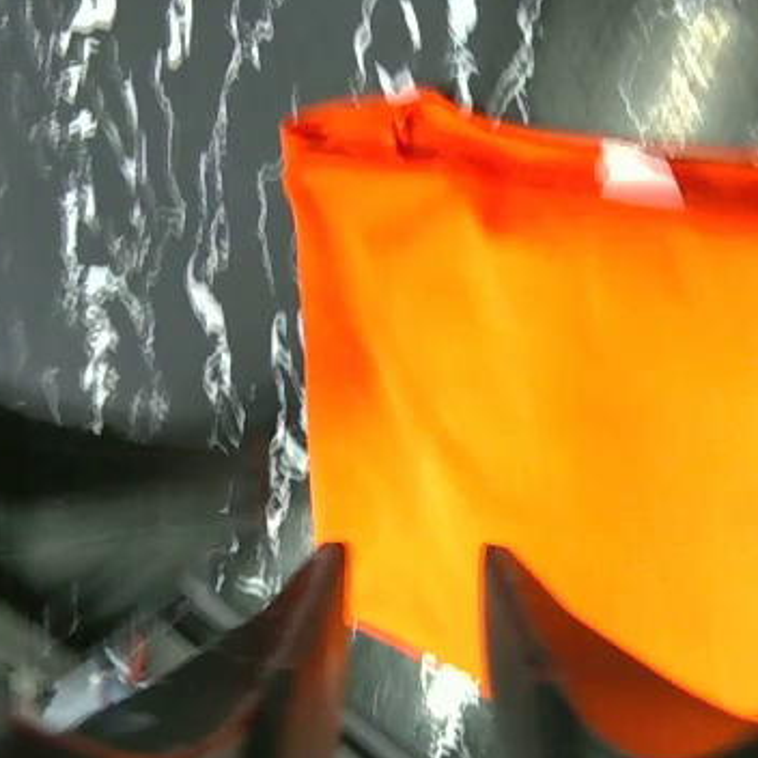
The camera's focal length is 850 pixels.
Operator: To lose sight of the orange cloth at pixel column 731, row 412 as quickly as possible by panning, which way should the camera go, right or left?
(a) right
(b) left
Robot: b
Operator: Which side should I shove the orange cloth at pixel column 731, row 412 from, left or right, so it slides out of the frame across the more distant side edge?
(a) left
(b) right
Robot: b
